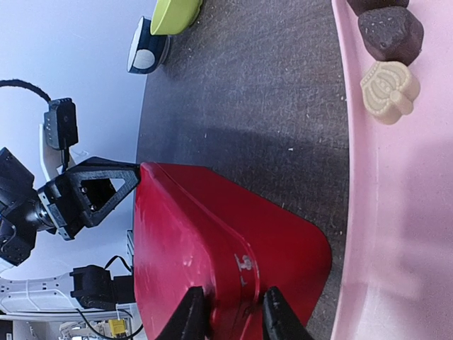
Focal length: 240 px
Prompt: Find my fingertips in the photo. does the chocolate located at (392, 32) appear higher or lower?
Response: higher

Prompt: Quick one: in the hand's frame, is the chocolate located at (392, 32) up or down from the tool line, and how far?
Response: up by 11.0 centimeters

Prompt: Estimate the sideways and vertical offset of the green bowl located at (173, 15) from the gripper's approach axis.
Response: left by 7.7 centimeters; up by 16.4 centimeters

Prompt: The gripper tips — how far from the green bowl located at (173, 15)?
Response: approx 31.9 centimeters

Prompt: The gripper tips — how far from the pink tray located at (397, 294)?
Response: approx 7.6 centimeters

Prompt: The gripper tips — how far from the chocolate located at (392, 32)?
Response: approx 13.1 centimeters

